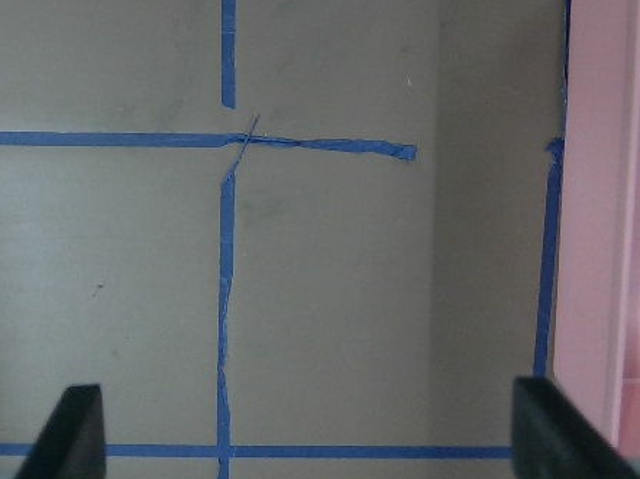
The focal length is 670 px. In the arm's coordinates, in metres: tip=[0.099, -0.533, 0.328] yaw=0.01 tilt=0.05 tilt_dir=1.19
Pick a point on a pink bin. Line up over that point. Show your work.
Pink bin: pixel (616, 317)
Going straight down, the gripper lands at: (265, 208)
Error right in the picture ≈ 0.204 m
Error up in the picture ≈ -0.059 m
Picture right, in the arm's axes = (cos(yaw), sin(yaw)) = (cos(0.01), sin(0.01)) = (1.000, 0.010)
Picture up, in the arm's axes = (-sin(yaw), cos(yaw)) = (-0.010, 1.000)
Move = error right × picture right + error up × picture up = 0.204 × (1.000, 0.010) + (-0.059) × (-0.010, 1.000) = (0.205, -0.057) m
Target = tip + move = (0.099, -0.533) + (0.205, -0.057) = (0.304, -0.590) m
Length of the move = √(0.205² + (-0.057)²) = 0.213 m
Lined up already (within 0.02 m)? 0.213 ≥ 0.02, so no
